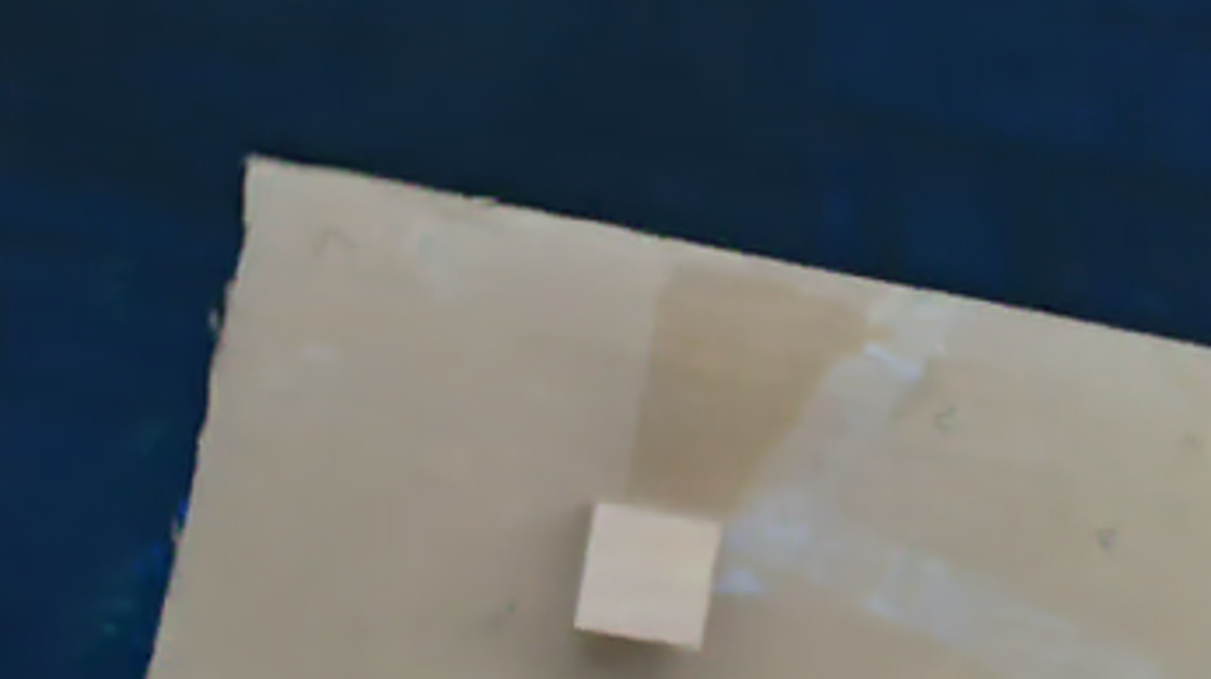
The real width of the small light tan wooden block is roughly 30 mm.
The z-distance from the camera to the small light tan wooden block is 367 mm.
